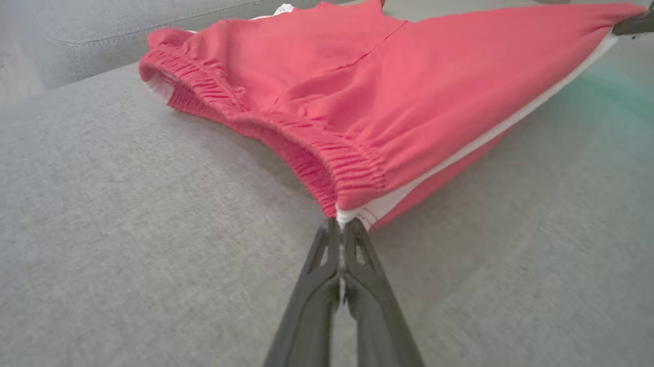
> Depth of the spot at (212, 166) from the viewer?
Approximately 17.6 centimetres.
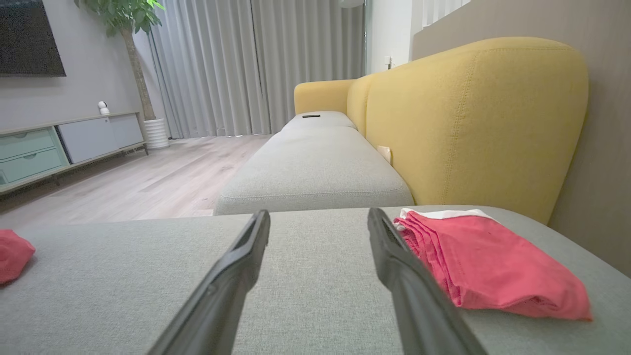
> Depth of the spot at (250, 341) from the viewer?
Approximately 21.3 centimetres.
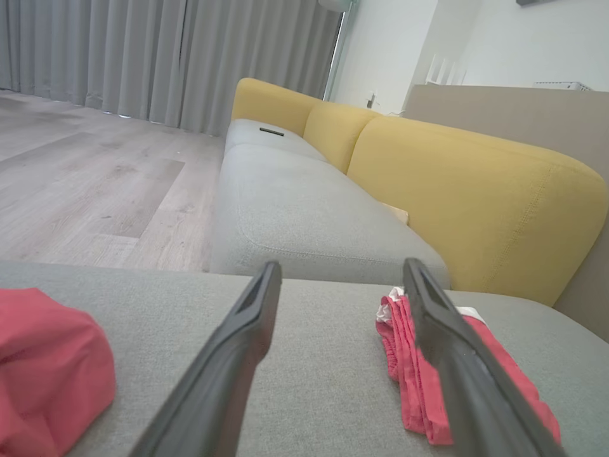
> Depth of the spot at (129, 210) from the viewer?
Approximately 137.0 centimetres.
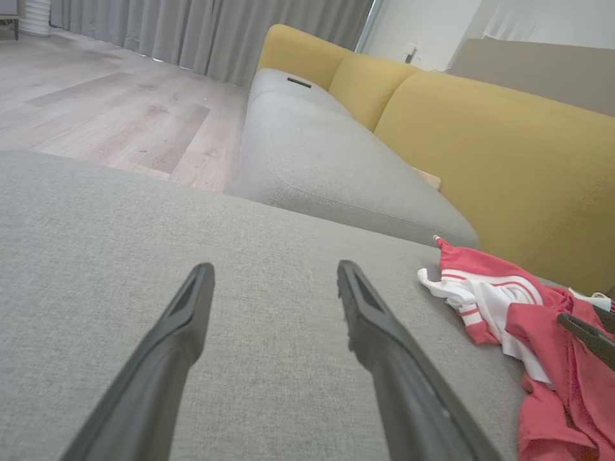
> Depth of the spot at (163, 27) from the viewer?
Approximately 300.2 centimetres.
